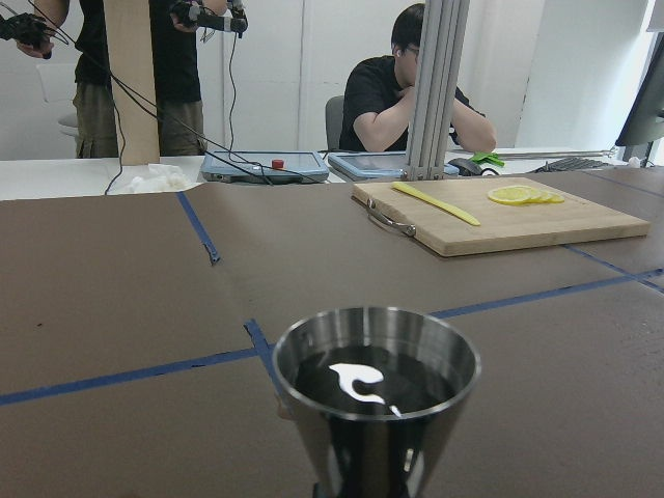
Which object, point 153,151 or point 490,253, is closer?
point 490,253

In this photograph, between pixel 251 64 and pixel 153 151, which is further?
pixel 251 64

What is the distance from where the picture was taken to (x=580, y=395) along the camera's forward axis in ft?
1.045

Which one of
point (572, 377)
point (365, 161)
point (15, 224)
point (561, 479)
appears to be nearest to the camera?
point (561, 479)

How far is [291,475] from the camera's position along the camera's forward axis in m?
0.244

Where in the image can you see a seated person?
(410,99)

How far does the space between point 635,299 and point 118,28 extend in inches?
44.49

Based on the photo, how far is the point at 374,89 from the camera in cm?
157.2

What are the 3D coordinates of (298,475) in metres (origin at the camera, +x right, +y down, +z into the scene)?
(-0.017, 0.114, 0.244)

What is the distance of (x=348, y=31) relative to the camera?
8.670ft

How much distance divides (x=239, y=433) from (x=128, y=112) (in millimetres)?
1064

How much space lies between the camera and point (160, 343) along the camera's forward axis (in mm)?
342

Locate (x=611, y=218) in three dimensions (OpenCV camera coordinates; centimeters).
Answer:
(37.1, -4.4, 63.9)

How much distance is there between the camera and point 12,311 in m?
0.368

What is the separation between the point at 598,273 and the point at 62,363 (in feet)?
1.637

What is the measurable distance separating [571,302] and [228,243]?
0.345 meters

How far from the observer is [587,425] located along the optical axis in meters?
0.293

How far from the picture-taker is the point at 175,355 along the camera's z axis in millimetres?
330
